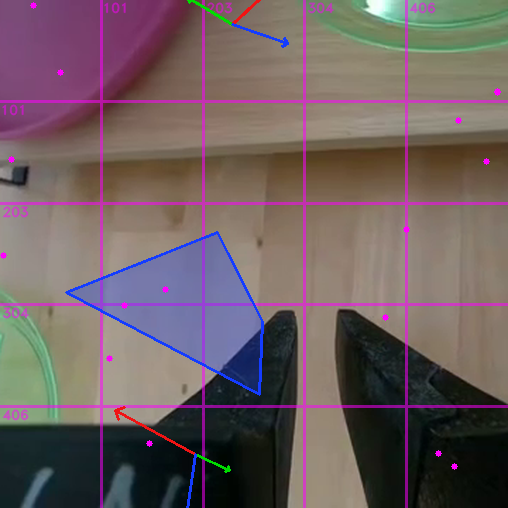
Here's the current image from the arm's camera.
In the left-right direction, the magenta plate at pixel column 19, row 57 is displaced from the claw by 14.1 cm to the left.
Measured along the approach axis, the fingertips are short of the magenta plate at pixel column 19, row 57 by 15.4 cm.
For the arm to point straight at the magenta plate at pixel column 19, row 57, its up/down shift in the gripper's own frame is 7.3 cm up.
